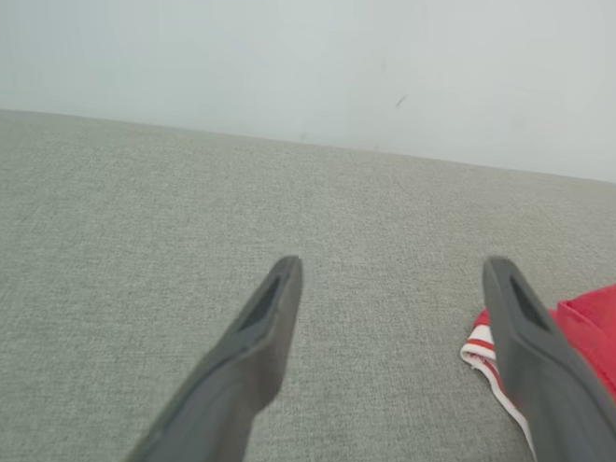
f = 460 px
Input: Camera-to-spot at pixel (x=237, y=225) range in inches?
Output: roughly 11.6in
Input: Camera distance of the spot at pixel (x=399, y=110) in inches?
Output: roughly 23.1in
Input: Find the distance between the spot at pixel (x=210, y=102) and the camera. Use inches.
Output: roughly 22.5in
Input: I want the one farther from the camera, the spot at pixel (x=227, y=202) or the spot at pixel (x=441, y=31).
Output: the spot at pixel (x=441, y=31)
Input: In this image, is the spot at pixel (x=231, y=77) over 40in away from the camera? Answer yes or no.
Output: no
Input: From this vantage point, how far off is the spot at pixel (x=71, y=47) in inches?
Output: roughly 20.9in
